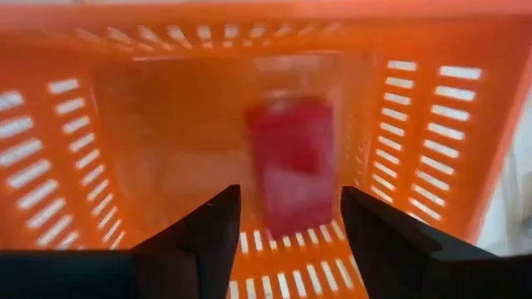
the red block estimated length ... 6.6 cm.
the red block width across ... 3.8 cm.
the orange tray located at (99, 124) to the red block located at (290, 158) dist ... 8.2 cm.
